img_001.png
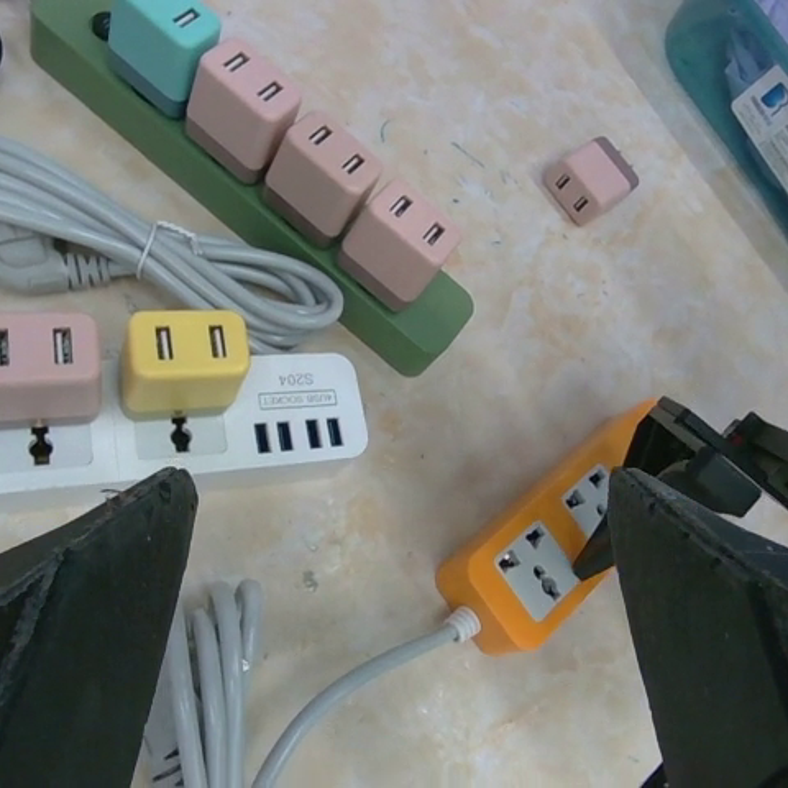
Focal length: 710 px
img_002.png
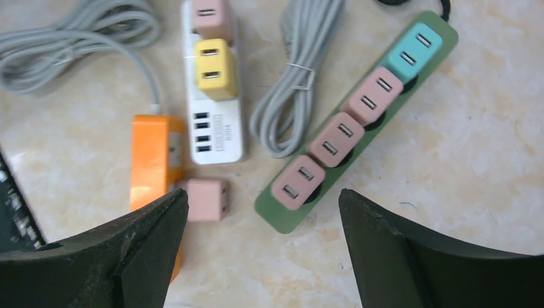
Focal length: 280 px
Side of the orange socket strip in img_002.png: left.
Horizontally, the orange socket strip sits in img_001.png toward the right.
